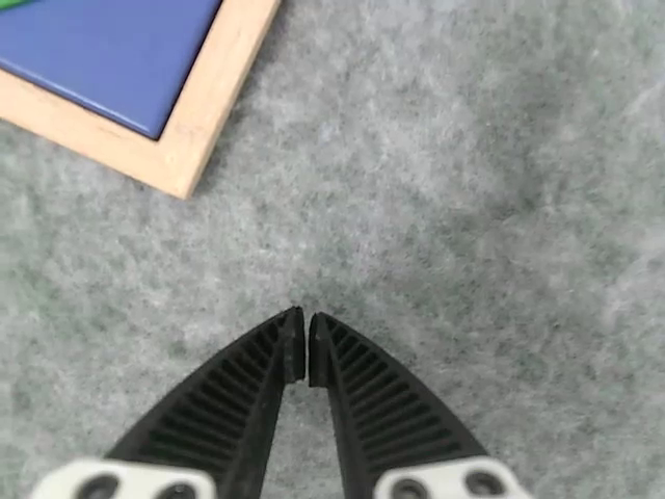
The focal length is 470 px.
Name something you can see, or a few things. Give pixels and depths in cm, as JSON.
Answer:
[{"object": "dark blue triangle", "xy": [104, 52], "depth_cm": 11.0}]

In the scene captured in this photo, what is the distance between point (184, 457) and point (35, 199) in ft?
0.253

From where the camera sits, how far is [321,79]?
0.124 metres

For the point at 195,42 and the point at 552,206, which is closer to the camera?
the point at 195,42

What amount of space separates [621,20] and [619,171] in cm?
4.3

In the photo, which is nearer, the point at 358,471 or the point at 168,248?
the point at 358,471

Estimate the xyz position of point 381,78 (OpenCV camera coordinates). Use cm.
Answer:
(1.4, -4.4, 12.6)

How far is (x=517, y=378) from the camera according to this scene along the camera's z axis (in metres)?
0.140

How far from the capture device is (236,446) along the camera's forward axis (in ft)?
0.274

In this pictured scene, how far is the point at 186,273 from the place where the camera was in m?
0.124

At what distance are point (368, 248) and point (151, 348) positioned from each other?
64 mm

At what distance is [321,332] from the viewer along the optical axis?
115mm

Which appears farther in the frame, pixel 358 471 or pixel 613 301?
pixel 613 301

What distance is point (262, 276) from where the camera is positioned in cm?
12.7

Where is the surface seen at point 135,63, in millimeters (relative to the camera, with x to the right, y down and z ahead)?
(-45, -42, 111)

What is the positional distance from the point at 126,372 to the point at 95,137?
0.197 feet

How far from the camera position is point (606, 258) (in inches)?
5.54

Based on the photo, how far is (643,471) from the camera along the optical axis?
0.493 ft
